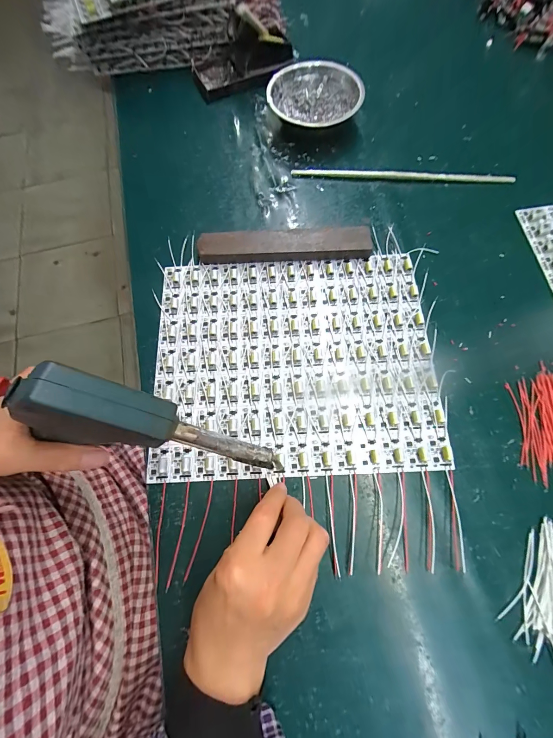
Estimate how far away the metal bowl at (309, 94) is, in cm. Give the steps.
Edges: (265, 94), (364, 94)
Actual size ~ 13.9 cm
Size in the image = 364 - 265 = 99 px
Focal length ~ 300 px
Depth = focal length * actual size / size in the image = 300 * 13.9 / 99 = 42.1 cm
